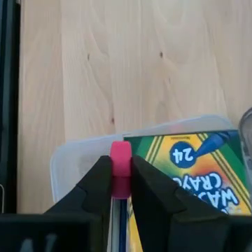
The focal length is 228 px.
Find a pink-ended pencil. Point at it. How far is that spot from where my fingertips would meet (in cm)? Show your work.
Where the fingertips would meet: pixel (120, 164), depth ≈ 10.9 cm
Pink-ended pencil: pixel (119, 162), depth ≈ 10.1 cm
Forward = object depth - fingertip depth = 10.1 - 10.9 = -0.8 cm
Right of the fingertips ≈ -0.1 cm
Down from the fingertips ≈ -0.2 cm
Total distance = sqrt(forward^2 + right^2 + down^2) = sqrt((-0.8)^2 + (-0.1)^2 + (-0.2)^2) = 0.8 cm
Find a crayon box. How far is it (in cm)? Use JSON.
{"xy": [192, 174], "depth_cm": 13.5}
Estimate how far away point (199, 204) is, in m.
0.061
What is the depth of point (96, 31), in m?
0.231
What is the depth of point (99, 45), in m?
0.227
